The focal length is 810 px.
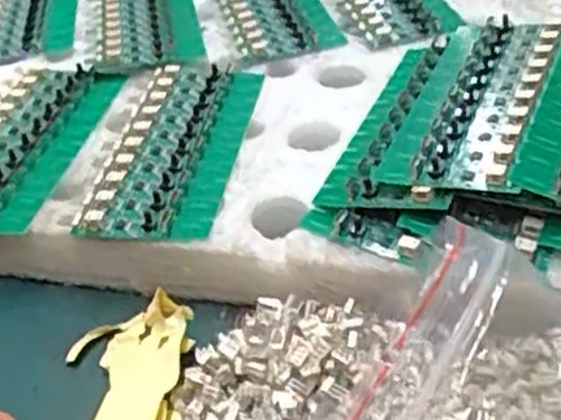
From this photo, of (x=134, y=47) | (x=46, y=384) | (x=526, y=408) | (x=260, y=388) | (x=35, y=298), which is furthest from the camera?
(x=134, y=47)

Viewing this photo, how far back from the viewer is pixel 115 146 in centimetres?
40.6

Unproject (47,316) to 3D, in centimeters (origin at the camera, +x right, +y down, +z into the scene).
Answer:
(-10.5, 4.8, 37.5)

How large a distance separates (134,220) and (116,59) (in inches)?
5.63

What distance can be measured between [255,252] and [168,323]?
0.046 m

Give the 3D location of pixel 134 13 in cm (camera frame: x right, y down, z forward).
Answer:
(-9.4, -12.8, 53.0)

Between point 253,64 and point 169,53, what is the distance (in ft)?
0.163

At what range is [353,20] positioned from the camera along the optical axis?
1.609 ft

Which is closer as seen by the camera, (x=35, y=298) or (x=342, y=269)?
(x=342, y=269)

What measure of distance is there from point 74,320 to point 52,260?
0.100 feet

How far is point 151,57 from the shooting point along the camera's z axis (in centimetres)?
47.1

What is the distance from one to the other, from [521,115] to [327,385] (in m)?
0.142

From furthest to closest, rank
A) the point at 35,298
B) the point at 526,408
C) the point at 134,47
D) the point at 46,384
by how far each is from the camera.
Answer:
the point at 134,47 → the point at 35,298 → the point at 46,384 → the point at 526,408

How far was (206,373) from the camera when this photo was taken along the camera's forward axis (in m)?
0.331

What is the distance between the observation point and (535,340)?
311mm

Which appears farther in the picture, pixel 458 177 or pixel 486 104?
pixel 486 104

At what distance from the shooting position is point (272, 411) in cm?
30.7

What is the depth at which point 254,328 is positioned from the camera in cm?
33.4

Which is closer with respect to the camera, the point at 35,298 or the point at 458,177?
the point at 458,177

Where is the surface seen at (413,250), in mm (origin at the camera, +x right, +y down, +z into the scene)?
(54, 16, 325)

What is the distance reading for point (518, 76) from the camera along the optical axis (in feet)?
1.218

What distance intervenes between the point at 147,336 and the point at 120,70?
18.4cm

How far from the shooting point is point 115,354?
1.130 feet
